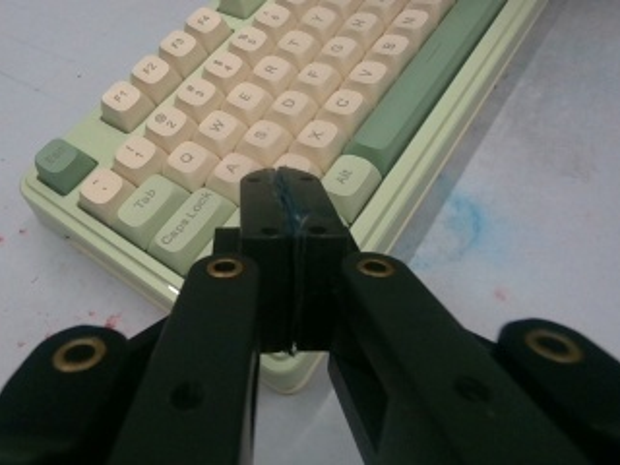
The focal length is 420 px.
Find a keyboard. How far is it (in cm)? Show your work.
Pixel: (260, 107)
Edge pixels: (23, 196), (496, 78)
Size in pixels = sqrt((496 - 23)^2 + (196 - 78)^2) = 487 px
Real size: about 20.7 cm
Depth = focal length * real size / size in pixels = 420 * 20.7 / 487 = 17.9 cm
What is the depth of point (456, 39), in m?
0.173
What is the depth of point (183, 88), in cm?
17.9
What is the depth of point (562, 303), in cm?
13.8
